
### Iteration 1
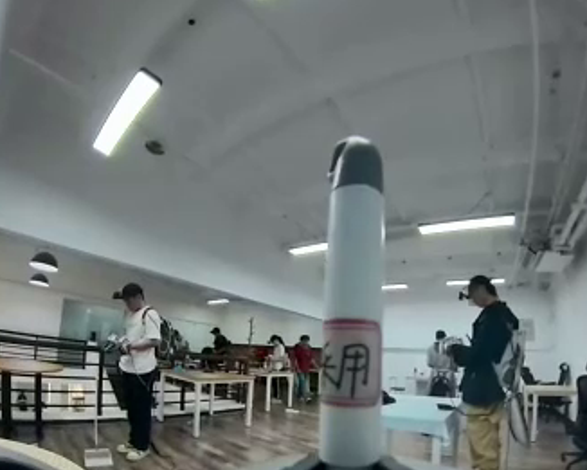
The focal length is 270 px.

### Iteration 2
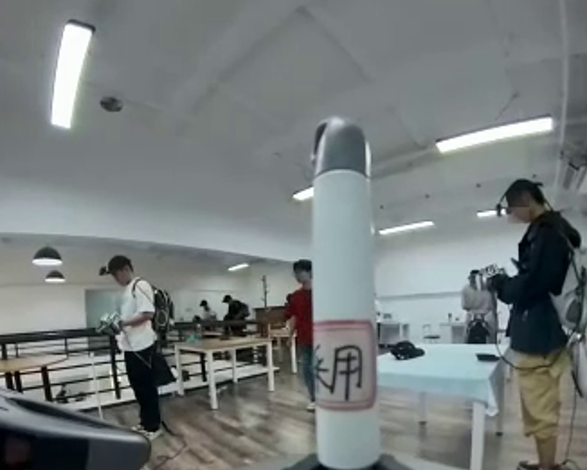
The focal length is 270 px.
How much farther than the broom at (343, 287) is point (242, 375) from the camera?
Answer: Approx. 3.98 metres
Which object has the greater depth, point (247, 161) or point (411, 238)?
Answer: Point (411, 238)
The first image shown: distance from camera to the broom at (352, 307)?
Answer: Approx. 0.09 metres
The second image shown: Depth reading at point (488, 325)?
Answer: Approx. 2.73 metres
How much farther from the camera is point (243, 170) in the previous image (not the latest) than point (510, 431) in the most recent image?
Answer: 2.81 metres
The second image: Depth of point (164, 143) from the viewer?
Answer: Approx. 4.11 metres
